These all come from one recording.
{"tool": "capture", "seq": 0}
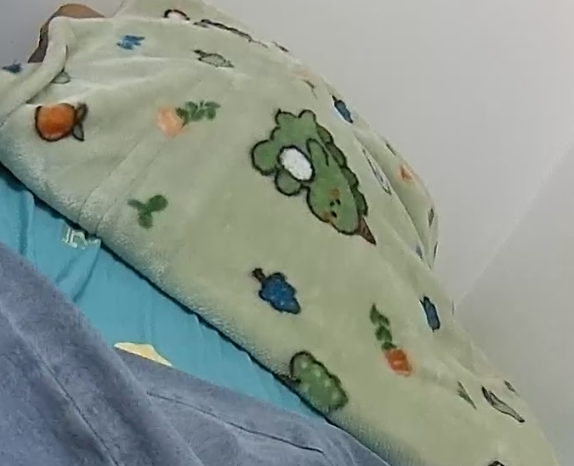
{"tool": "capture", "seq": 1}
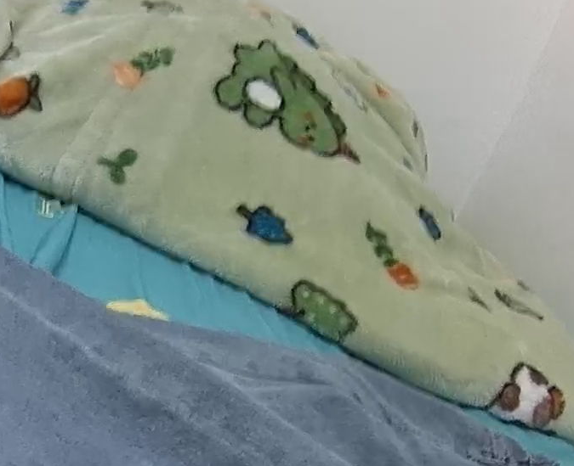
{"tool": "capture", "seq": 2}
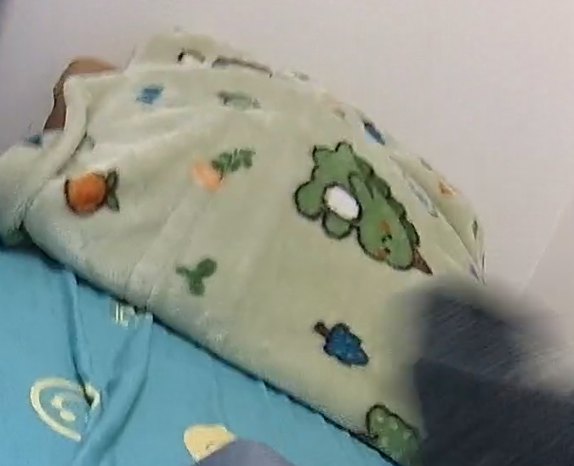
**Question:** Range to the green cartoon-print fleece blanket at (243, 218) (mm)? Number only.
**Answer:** 642

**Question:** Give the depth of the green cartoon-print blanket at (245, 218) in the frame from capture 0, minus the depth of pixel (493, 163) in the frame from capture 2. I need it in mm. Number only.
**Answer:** -617

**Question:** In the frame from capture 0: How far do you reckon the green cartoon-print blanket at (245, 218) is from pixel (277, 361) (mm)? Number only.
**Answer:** 157

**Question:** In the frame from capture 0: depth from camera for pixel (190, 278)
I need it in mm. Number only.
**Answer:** 612

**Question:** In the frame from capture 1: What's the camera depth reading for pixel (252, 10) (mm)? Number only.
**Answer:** 858

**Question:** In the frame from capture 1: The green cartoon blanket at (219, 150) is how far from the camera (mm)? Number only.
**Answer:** 652

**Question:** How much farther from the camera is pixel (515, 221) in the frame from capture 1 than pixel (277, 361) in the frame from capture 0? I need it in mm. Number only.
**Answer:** 650

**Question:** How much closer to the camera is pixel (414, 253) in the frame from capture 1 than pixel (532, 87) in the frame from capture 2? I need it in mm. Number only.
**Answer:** 530

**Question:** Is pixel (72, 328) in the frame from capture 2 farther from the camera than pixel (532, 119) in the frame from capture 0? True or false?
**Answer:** False

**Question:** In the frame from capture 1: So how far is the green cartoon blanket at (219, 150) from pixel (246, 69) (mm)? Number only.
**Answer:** 139

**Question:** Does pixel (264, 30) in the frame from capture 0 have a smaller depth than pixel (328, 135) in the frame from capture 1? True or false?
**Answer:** False

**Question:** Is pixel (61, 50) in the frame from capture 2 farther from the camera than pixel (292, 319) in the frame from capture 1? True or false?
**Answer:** True

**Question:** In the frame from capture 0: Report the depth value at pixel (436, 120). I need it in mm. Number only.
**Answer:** 1302

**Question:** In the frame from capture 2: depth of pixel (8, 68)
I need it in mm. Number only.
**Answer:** 1078

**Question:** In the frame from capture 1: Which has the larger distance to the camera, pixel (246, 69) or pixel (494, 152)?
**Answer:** pixel (494, 152)

